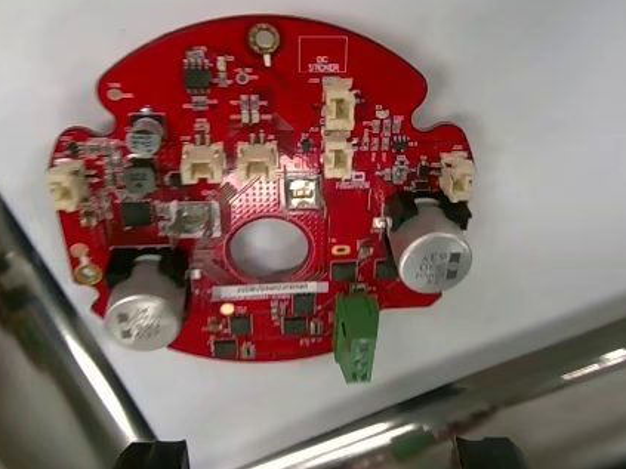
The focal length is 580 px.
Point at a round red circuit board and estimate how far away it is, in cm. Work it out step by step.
Location: (265, 193)
Edge pixels: (51, 159), (469, 221)
Span in the image = sqrt((469 - 51)^2 + (221 - 159)^2) = 423 px
Real span: about 9.0 cm
Depth = focal length * real span / span in the image = 580 * 9.0 / 423 = 12.3 cm
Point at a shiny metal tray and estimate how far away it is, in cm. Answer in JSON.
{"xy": [428, 437], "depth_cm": 16.0}
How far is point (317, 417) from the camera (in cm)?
16.6
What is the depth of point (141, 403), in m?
0.16
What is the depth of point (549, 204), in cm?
14.9
